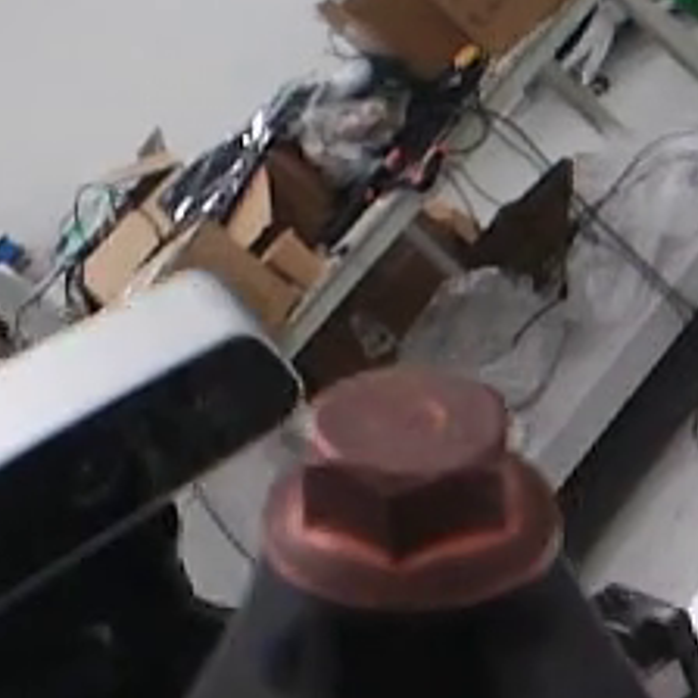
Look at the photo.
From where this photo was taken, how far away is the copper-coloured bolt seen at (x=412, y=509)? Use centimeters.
Maybe 9.6 cm.

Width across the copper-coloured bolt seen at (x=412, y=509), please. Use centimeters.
About 1.8 cm.

